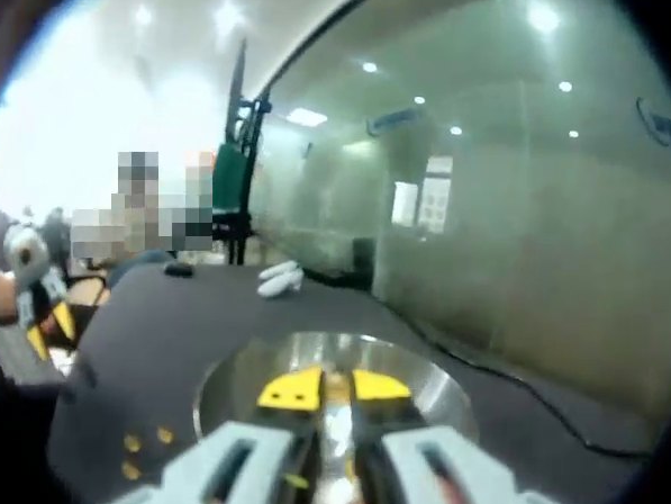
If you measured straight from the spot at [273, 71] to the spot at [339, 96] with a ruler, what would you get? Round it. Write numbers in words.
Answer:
sixty-two inches
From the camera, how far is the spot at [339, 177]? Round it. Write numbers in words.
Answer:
thirty-five inches
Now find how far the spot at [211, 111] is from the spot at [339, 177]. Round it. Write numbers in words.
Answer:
one hundred one inches
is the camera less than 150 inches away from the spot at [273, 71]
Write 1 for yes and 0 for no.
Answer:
1
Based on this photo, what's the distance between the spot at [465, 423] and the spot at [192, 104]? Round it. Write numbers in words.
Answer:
one hundred thirty-five inches
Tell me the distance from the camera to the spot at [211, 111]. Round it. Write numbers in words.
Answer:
ninety inches
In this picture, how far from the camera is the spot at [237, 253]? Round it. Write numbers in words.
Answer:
thirty-seven inches
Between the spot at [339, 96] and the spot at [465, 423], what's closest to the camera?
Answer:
the spot at [465, 423]
